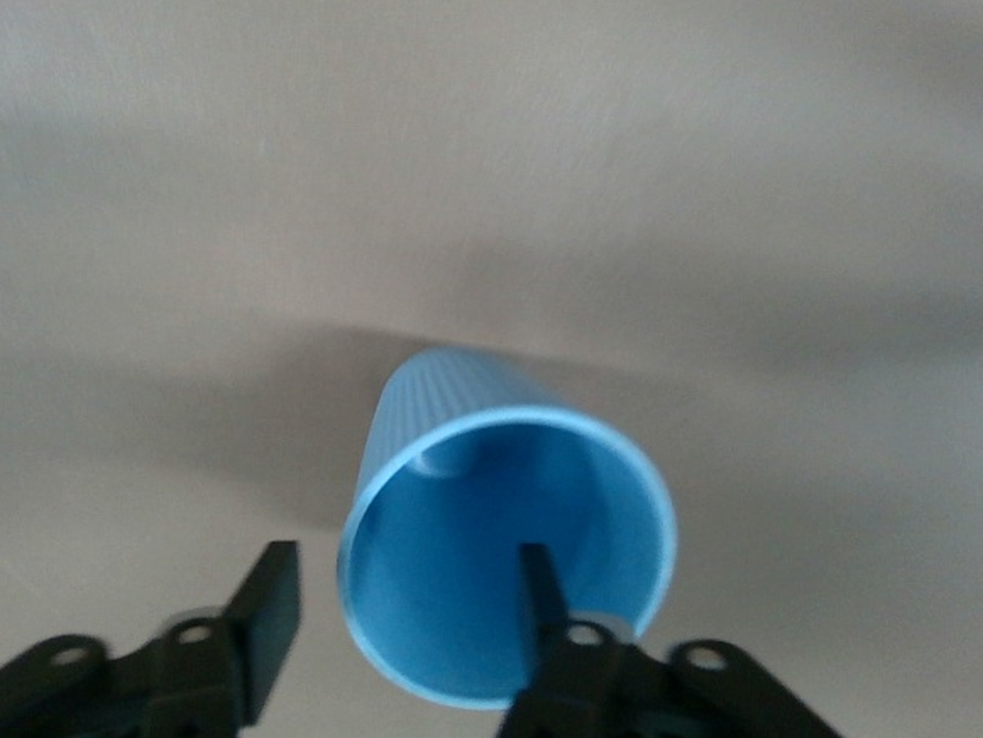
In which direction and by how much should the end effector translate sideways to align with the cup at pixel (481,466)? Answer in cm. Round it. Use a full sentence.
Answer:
I need to move sideways to line up with the cup at pixel (481,466), and the move is 2 cm to the right.
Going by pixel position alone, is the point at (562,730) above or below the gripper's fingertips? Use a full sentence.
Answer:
In the image, the point at (562,730) is below the gripper's fingertips.
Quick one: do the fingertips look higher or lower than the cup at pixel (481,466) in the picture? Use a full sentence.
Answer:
In the picture, the fingertips appear lower than the cup at pixel (481,466).
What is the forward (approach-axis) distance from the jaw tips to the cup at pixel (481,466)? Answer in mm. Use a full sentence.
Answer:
The approach-axis offset between the TCP and the cup at pixel (481,466) is 88 mm.
